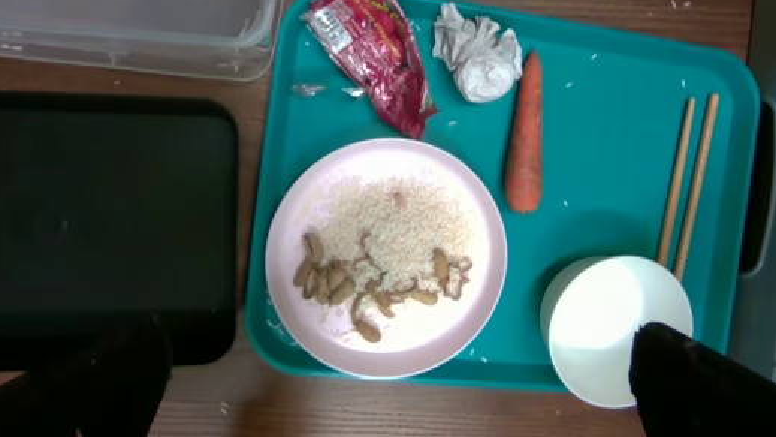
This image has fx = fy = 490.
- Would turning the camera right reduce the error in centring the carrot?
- Yes
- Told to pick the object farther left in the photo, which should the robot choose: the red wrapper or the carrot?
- The red wrapper
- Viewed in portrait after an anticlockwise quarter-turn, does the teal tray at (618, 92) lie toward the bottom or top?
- Top
